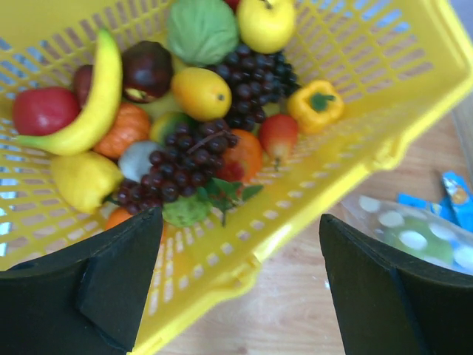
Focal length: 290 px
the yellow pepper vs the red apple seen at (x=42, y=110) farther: The yellow pepper.
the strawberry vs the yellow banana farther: The strawberry.
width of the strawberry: 0.056m.
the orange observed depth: 0.356m.
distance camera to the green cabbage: 0.366m.
